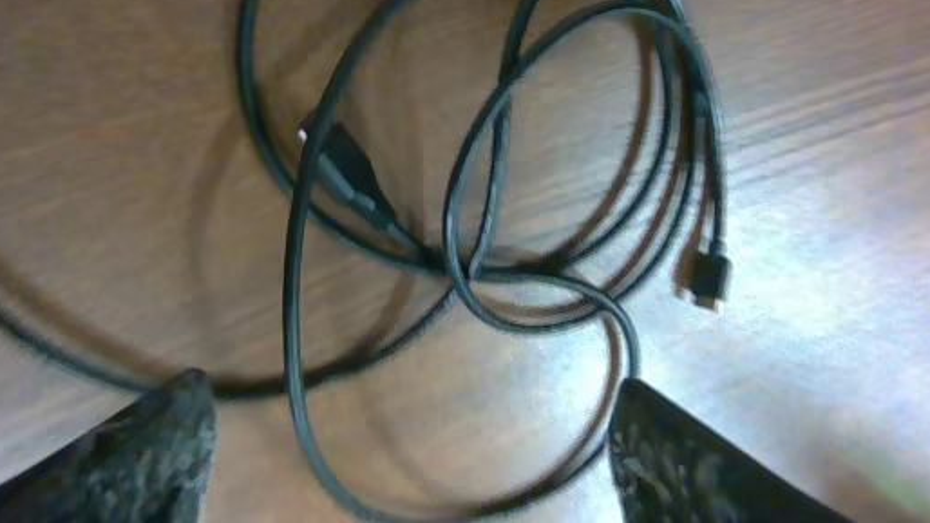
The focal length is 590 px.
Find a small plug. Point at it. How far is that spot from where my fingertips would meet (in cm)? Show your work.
Where the fingertips would meet: pixel (418, 406), depth ≈ 9.5 cm
Small plug: pixel (348, 180), depth ≈ 22.7 cm
Ahead = object depth − fingertip depth = 22.7 − 9.5 = 13.2 cm
Right of the fingertips ≈ -2.8 cm
Down from the fingertips ≈ -4.1 cm
Distance = √(ahead² + right² + down²) = √(13.2² + (-2.8)² + (-4.1)²) = 14.1 cm
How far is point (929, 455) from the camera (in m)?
0.38
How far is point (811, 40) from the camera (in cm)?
28.2
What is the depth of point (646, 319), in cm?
28.7
